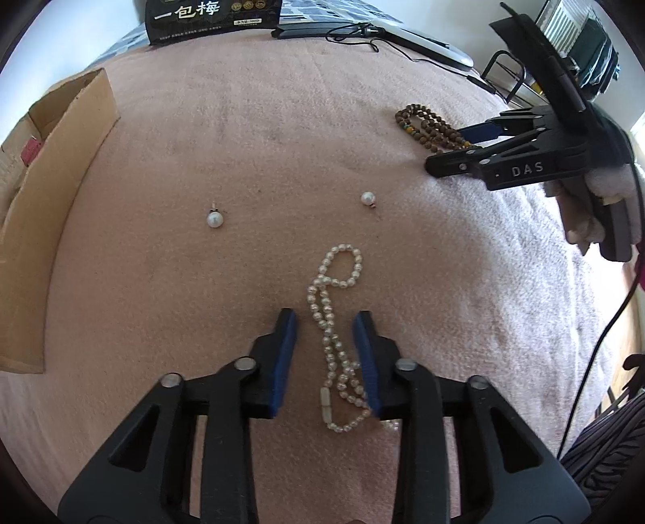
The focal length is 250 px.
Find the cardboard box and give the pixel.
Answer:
[61, 169]

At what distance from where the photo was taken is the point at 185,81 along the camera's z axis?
191 mm

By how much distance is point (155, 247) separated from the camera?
120 millimetres

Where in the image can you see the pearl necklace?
(328, 323)

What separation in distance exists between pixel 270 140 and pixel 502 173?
0.159 metres

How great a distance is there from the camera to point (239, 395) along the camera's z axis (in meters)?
0.061

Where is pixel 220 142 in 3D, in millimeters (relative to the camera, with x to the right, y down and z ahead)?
(-75, -81, 157)

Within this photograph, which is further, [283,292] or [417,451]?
[283,292]

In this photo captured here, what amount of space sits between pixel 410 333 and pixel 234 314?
0.093m

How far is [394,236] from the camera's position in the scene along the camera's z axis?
0.146 meters

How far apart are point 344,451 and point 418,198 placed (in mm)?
163

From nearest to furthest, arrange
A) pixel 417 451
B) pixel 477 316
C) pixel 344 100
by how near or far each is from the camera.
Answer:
pixel 417 451 < pixel 477 316 < pixel 344 100

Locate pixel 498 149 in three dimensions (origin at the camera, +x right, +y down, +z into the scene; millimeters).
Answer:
(120, -72, 128)

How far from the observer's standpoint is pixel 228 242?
128 millimetres

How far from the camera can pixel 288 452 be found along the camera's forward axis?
0.297ft

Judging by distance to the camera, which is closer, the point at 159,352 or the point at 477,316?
the point at 159,352

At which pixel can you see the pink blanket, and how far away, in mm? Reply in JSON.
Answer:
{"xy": [161, 302], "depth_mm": 109}

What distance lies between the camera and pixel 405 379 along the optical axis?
0.067m

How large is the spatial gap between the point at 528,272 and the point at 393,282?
13.7 cm

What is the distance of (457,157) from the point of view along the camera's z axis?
0.153 meters
